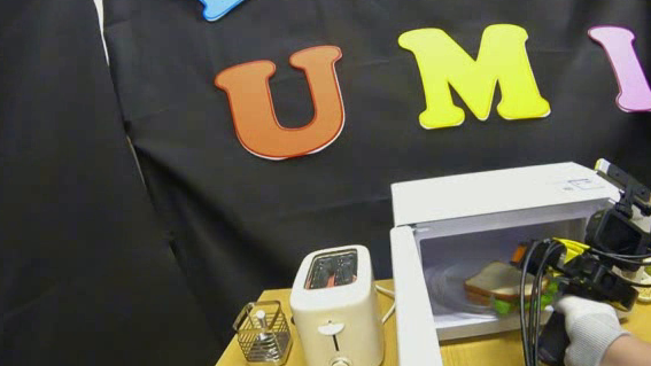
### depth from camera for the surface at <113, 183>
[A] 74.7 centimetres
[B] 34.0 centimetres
A

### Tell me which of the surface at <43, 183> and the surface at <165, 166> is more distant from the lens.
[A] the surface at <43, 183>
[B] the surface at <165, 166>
B

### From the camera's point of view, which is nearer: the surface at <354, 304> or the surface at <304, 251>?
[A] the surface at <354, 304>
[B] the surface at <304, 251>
A

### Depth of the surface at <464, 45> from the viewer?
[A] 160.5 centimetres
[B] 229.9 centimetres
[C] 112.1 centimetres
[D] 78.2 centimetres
D

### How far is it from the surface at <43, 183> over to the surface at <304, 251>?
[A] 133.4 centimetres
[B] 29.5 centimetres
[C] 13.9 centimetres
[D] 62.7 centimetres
D

